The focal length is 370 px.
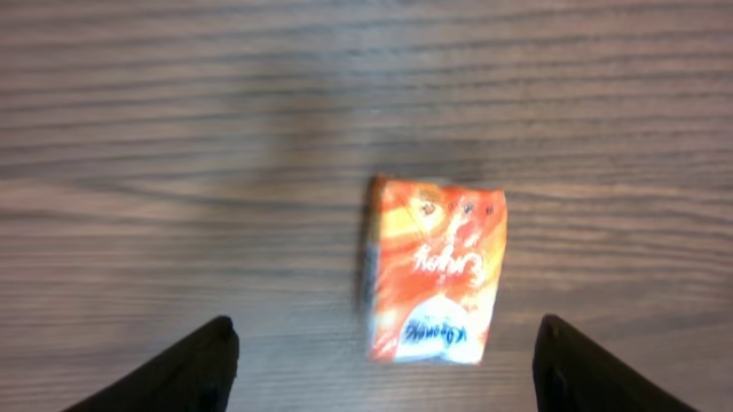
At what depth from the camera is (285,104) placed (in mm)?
151

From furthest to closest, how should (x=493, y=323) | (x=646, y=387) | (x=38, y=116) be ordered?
(x=493, y=323) → (x=38, y=116) → (x=646, y=387)

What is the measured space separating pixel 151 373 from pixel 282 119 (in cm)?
10.8

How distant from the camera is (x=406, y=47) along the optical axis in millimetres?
153

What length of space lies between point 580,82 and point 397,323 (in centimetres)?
13.5

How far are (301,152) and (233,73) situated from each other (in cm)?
4.0

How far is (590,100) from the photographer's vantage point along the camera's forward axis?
0.17m

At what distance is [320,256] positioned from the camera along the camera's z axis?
168mm

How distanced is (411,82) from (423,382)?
148 millimetres

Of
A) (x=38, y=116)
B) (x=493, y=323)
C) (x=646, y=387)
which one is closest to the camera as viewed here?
(x=646, y=387)

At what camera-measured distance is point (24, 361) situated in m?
0.16

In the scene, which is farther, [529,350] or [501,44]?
[529,350]

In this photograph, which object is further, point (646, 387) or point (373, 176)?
point (373, 176)

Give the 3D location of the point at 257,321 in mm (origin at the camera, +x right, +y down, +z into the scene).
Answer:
(-51, 52, 170)

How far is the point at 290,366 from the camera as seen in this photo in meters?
0.18

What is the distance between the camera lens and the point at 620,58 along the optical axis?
0.552 feet

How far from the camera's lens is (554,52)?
0.16 m

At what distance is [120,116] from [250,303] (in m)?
0.09

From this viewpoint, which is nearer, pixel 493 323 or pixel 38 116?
pixel 38 116

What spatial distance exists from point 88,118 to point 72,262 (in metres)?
0.06

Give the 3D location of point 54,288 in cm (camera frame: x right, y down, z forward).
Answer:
(-13.1, 3.4, 15.3)

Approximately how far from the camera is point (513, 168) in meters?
0.17

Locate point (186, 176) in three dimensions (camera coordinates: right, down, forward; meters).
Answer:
(-0.074, -0.012, 0.151)
